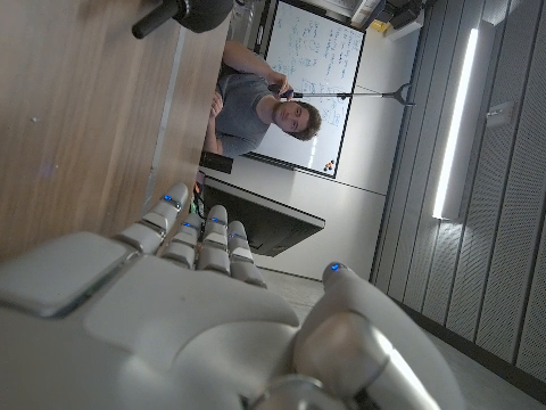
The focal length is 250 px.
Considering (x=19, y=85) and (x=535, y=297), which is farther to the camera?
(x=535, y=297)

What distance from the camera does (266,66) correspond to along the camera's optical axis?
121.0 centimetres

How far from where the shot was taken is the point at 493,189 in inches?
59.65

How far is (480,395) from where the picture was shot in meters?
1.03

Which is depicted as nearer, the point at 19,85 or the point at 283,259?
the point at 19,85

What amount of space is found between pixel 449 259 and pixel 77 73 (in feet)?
6.71

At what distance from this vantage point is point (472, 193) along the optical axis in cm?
163.3

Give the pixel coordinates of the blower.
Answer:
(187, 11)

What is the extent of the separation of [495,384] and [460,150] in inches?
48.18

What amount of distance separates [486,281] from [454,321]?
0.994 feet

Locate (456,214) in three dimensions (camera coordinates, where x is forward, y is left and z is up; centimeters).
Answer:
(169.3, -120.9, -6.1)

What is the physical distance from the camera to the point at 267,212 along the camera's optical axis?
745 millimetres

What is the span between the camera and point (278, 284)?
6.330 ft

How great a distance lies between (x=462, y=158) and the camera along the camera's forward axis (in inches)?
66.62

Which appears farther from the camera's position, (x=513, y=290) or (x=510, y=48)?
(x=510, y=48)

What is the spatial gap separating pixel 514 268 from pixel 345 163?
4.414 ft

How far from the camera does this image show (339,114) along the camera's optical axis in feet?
6.98

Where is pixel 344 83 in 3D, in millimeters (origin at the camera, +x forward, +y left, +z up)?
(2141, -590, 931)
